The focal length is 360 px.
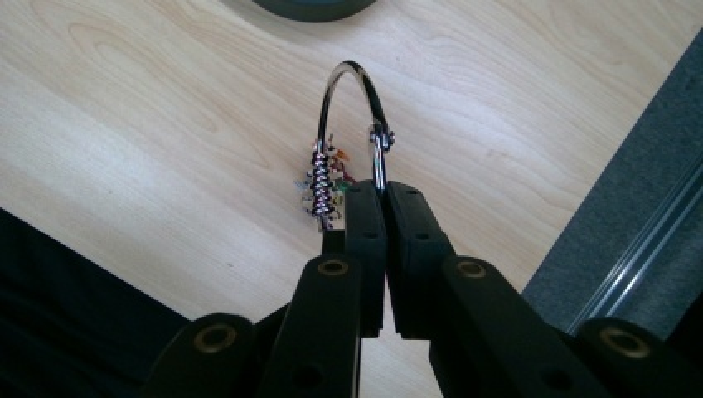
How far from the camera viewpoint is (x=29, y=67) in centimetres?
25.7

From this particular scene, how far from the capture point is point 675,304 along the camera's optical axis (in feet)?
3.379

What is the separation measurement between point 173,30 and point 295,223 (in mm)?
168

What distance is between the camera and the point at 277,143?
0.274m

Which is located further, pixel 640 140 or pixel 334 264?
pixel 640 140

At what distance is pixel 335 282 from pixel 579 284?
1.164 m

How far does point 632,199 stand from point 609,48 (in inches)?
36.02

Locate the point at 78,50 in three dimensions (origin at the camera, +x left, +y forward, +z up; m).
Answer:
(0.197, 0.259, 0.107)

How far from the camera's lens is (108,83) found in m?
0.262

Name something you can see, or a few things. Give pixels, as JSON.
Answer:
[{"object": "large metal ring", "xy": [355, 116]}]

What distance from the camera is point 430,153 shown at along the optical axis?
0.285 m

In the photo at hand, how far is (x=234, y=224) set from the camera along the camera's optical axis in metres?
0.276

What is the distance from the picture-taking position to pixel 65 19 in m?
0.257

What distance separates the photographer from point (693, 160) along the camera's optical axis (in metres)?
0.998

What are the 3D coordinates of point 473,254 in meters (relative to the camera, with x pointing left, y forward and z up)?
(-0.100, 0.294, -0.046)

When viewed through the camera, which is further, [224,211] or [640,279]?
[640,279]

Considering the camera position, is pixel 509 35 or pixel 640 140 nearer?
pixel 509 35

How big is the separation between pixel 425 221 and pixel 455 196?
212 millimetres
